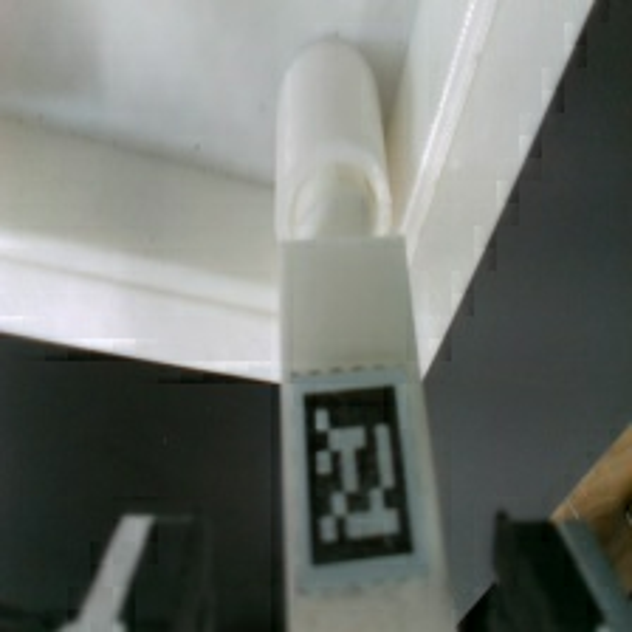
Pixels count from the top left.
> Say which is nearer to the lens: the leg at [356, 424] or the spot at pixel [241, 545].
leg at [356, 424]
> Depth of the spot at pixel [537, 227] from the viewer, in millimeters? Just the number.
171
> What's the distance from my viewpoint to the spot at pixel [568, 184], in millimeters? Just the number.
162
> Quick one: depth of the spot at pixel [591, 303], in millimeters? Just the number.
194
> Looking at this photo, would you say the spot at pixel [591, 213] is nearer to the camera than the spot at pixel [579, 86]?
No
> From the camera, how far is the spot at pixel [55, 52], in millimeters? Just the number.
127
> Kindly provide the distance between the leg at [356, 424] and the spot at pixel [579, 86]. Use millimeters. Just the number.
115
